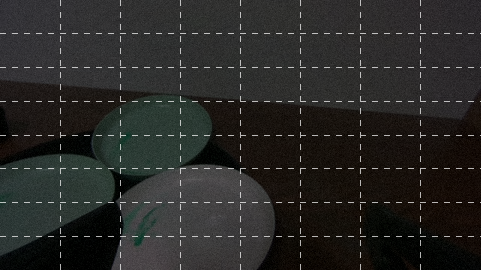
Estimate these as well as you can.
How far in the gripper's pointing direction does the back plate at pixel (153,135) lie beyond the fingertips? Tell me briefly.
Roughly 0.293 meters ahead of the tips.

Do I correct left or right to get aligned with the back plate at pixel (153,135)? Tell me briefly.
It's left for the back plate at pixel (153,135).

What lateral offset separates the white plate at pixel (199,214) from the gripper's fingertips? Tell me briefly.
Close to 0.047 meters left.

